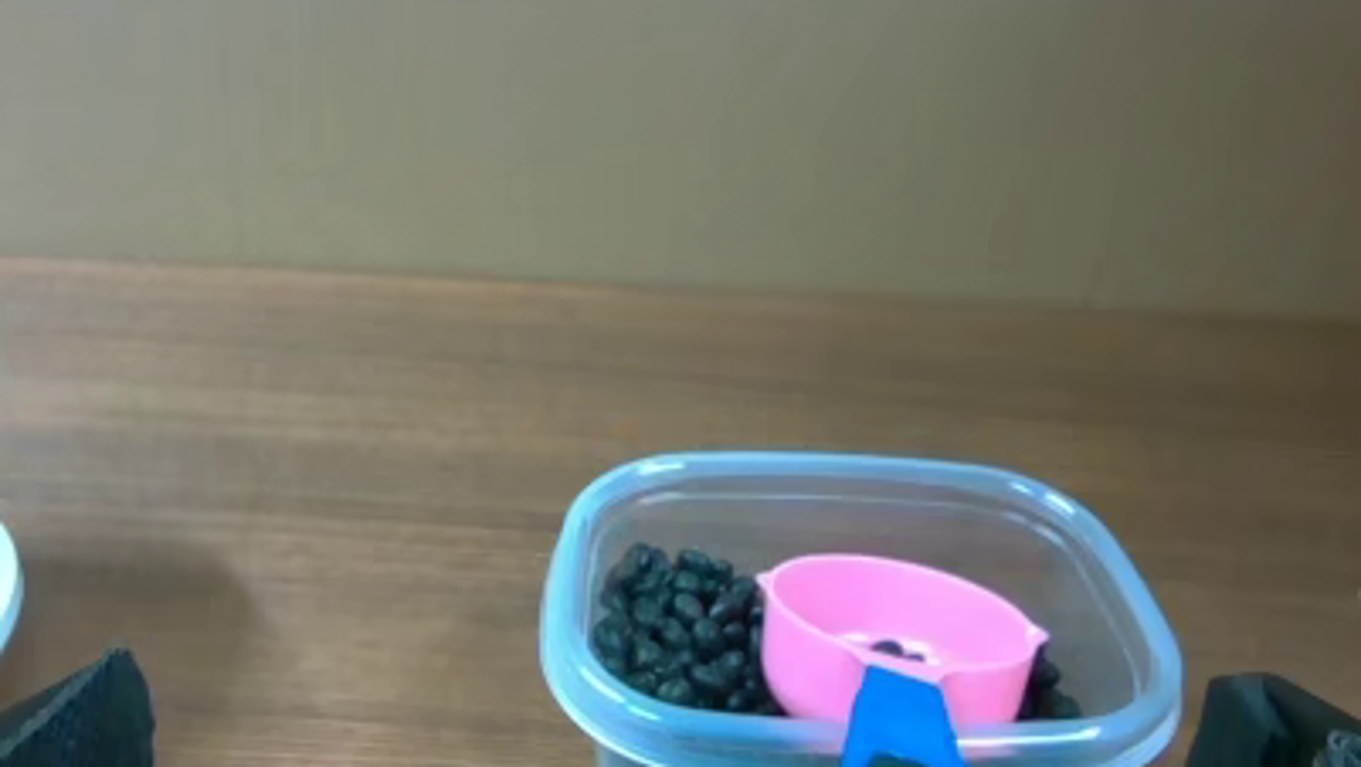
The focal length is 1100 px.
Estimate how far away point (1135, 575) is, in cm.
30.1
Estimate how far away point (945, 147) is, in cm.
60.7
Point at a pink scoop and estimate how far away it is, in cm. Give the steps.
Position in the image: (853, 605)
Opposite edges: (765, 633), (1036, 649)
Apparent size = sqrt((1036 - 765)^2 + (649 - 633)^2) = 271 px
Real size ≈ 7.5 cm
Distance = focal length * real size / apparent size = 1100 * 7.5 / 271 = 30.4 cm
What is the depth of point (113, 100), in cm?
58.6
